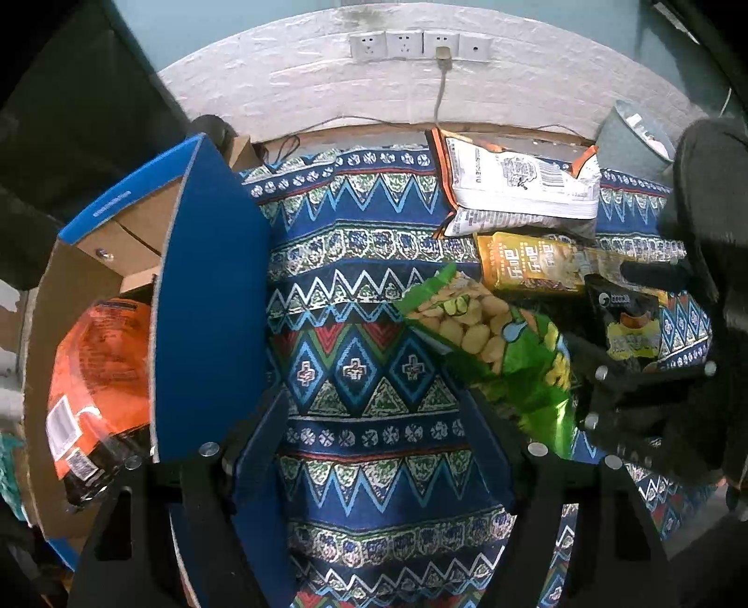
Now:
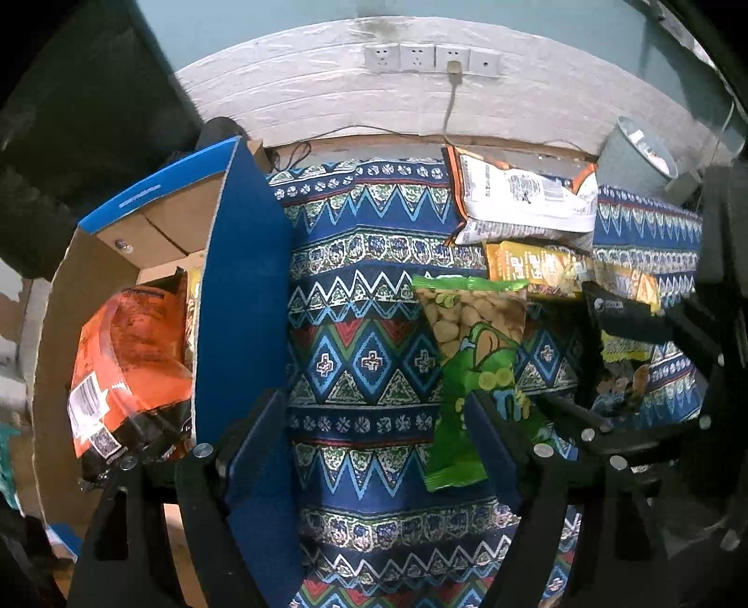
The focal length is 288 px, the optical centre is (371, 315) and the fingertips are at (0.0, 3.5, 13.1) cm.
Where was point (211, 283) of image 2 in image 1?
[170, 295]
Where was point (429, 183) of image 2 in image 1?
[415, 171]
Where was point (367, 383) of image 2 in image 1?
[350, 393]
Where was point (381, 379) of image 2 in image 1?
[366, 389]
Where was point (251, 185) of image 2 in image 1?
[217, 185]
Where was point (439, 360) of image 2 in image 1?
[429, 365]
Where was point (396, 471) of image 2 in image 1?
[385, 485]
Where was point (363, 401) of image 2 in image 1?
[346, 413]
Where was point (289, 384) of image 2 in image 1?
[271, 394]
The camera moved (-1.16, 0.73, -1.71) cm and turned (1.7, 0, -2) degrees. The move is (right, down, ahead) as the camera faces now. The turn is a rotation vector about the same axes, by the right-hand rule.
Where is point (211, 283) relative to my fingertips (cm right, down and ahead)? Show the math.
In image 1: (170, 295)
Lens distortion: too large to triangulate
Estimated depth ~ 11.4 cm
Right of the camera ~ -7.2 cm
Down from the camera ~ -1.4 cm
Offset = (right, down, depth) - fingertips = (-7.2, -1.4, 11.4) - (0.0, 3.5, 13.1) = (-7.2, -4.9, -1.7) cm
Would the fingertips close on that exact spot? no
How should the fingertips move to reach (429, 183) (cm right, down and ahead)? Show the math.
In image 1: (415, 171)
Lens distortion: too large to triangulate
Estimated depth ~ 23.3 cm
Right of the camera ~ 5.2 cm
Down from the camera ~ -11.7 cm
Offset = (right, down, depth) - fingertips = (5.2, -11.7, 23.3) - (0.0, 3.5, 13.1) = (5.2, -15.2, 10.2) cm
Would the fingertips close on that exact spot? no
